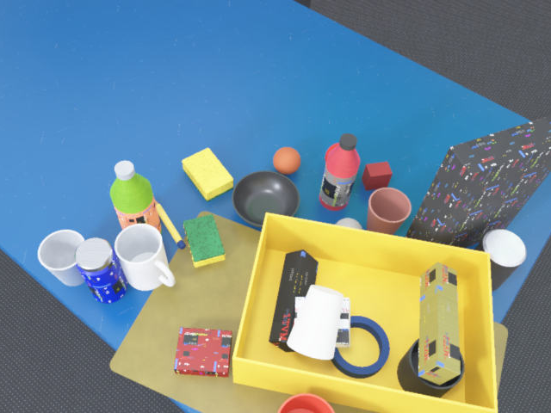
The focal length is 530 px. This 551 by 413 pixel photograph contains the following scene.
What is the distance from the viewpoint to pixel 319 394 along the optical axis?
836mm

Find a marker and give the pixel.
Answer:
(170, 226)

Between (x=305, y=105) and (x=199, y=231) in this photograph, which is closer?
(x=199, y=231)

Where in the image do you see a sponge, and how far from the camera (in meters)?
[204, 240], 0.986 meters

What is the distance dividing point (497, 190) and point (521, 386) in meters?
1.186

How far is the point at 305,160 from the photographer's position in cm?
113.8

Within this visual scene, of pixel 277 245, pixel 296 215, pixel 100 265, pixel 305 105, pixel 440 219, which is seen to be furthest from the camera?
pixel 305 105

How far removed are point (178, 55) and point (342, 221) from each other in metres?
0.619

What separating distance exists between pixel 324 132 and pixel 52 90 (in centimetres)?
62.9

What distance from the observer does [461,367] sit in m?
0.824

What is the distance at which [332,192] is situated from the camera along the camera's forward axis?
1021 millimetres

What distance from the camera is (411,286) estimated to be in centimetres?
98.2

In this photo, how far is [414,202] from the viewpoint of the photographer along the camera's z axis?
1091 mm

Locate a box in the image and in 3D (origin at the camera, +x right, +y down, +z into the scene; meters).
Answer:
[438,325], at (0.243, 0.178, 0.797)

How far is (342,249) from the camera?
96.4 cm

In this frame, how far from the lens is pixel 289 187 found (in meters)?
1.060

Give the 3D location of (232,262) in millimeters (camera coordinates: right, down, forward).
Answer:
(-80, 105, 993)

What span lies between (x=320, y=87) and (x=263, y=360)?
66.9cm

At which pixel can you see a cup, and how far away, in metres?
[387, 209], 1.042 metres

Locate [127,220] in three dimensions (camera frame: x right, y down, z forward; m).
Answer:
(-0.256, 0.025, 0.917)

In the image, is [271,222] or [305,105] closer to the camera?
[271,222]
